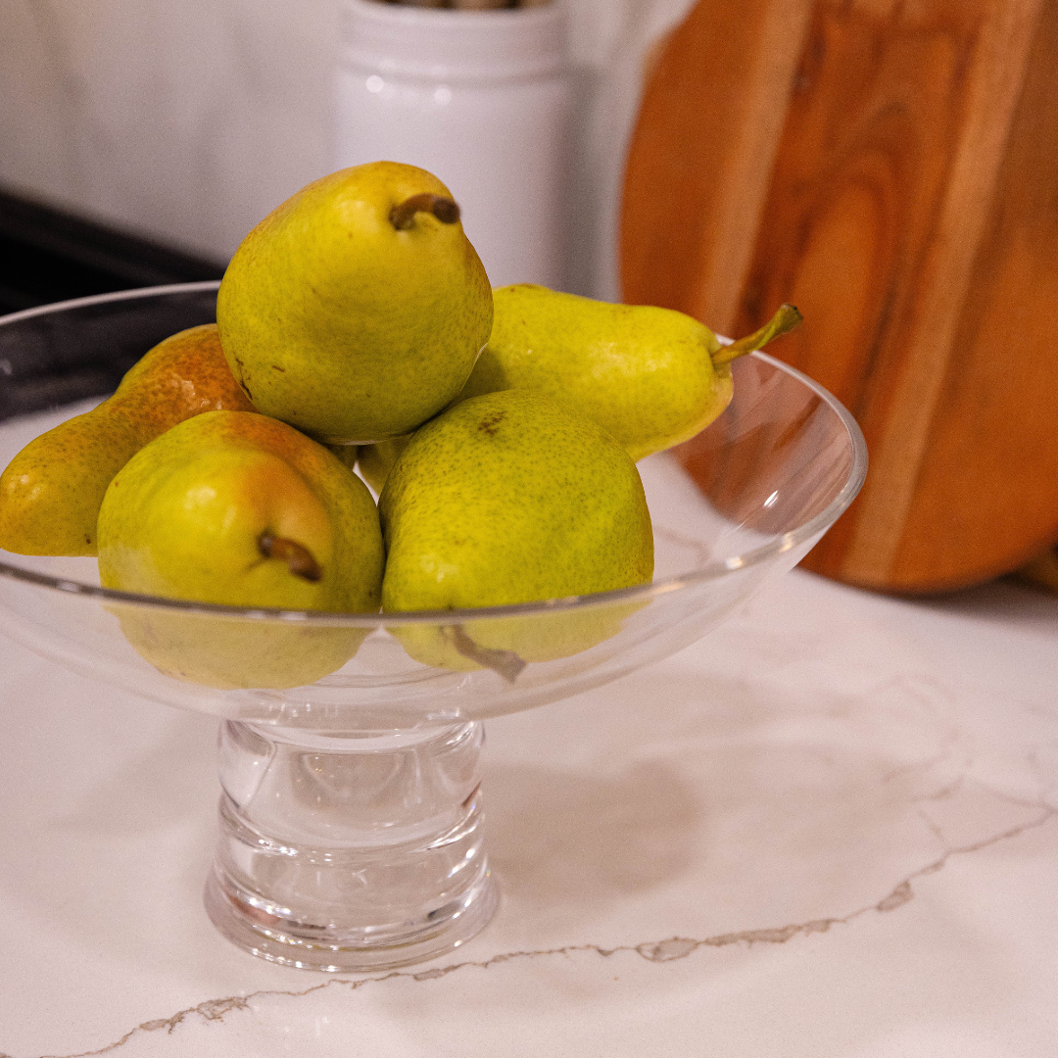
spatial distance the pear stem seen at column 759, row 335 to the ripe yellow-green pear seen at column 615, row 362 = 4.3 cm
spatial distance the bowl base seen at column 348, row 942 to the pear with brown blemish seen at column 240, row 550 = 14.5 cm
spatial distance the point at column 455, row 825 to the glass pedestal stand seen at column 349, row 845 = 3.2 cm
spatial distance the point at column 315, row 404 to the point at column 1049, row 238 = 31.5 cm
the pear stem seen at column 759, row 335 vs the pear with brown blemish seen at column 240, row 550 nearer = the pear with brown blemish
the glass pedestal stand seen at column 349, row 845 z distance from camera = 54.0 cm
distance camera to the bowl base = 53.6 cm
